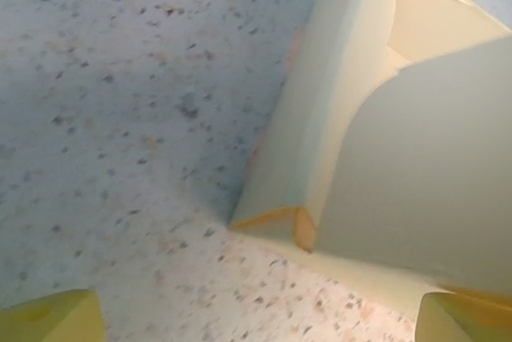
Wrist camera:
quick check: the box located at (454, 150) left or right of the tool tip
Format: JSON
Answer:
{"result": "right"}
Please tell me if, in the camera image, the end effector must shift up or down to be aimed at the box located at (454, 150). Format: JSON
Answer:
{"result": "up"}
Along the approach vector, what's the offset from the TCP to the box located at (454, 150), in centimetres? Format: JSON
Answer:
{"result_cm": 1.3}
